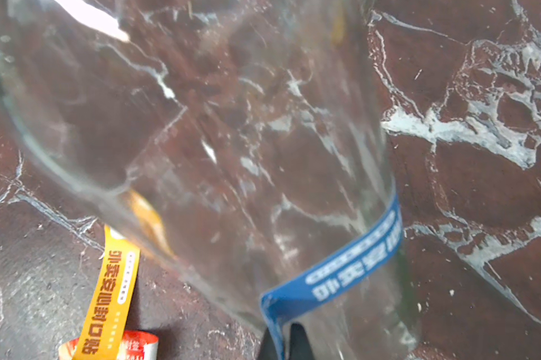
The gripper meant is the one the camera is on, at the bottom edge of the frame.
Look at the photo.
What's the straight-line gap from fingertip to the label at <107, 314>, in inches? Around 5.8 inches
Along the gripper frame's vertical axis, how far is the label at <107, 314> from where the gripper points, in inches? 3.4 inches down
